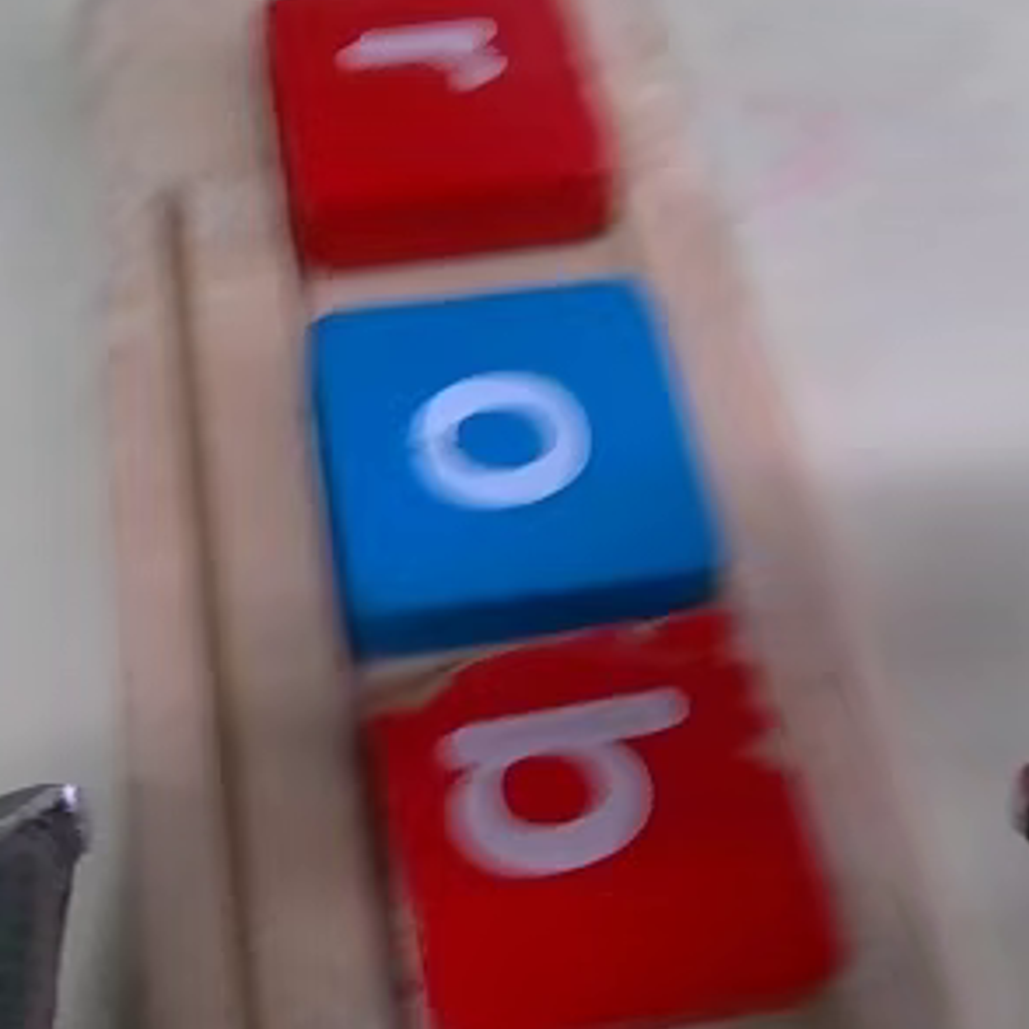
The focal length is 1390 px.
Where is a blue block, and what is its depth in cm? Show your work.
Location: (509, 474)
Endpoints: (325, 491), (689, 437)
Size in the image = sqrt((689 - 325)**2 + (491 - 437)**2) = 368 px
Real size ~ 3.2 cm
Distance from the camera = focal length * real size / size in the image = 1390 * 3.2 / 368 = 12.1 cm
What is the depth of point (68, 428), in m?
0.133
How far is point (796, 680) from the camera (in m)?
0.116
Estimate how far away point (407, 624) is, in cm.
11.5
